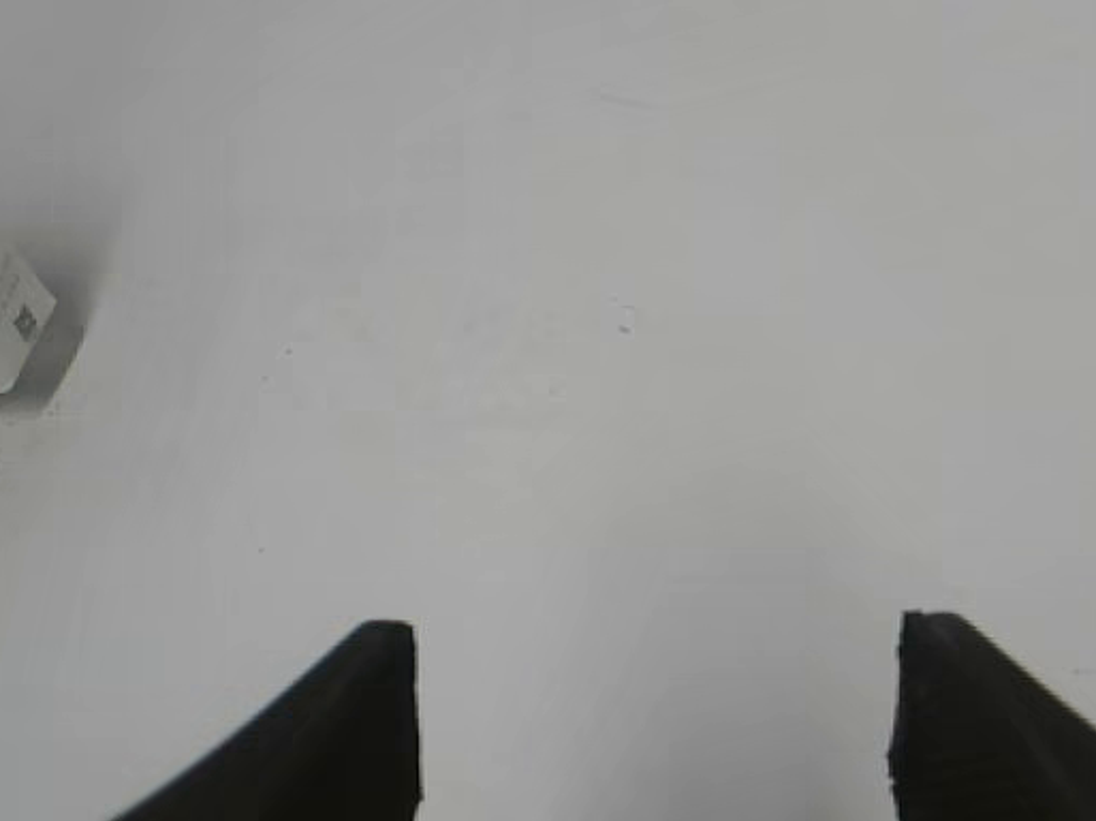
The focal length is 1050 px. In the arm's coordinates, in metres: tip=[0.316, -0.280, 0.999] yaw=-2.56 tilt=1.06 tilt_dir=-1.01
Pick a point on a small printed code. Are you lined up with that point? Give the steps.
Small printed code: pixel (22, 321)
Spot straight below the gripper: below the picture
Gap right in the picture ≈ -0.242 m
Gap up in the picture ≈ 0.254 m
Picture right, in the arm's axes = (cos(yaw), sin(yaw)) = (cos(-2.56), sin(-2.56)) = (-0.836, -0.549)
Picture up, in the arm's axes = (-sin(yaw), cos(yaw)) = (0.549, -0.836)
Move = gap right × picture right + gap up × picture up = -0.242 × (-0.836, -0.549) + 0.254 × (0.549, -0.836) = (0.342, -0.079) m
Target = tip + move = (0.316, -0.280) + (0.342, -0.079) = (0.658, -0.359) m
Length of the move = √(0.342² + (-0.079)²) = 0.351 m
Lined up (within 0.02 m)? 0.351 ≥ 0.02, so no
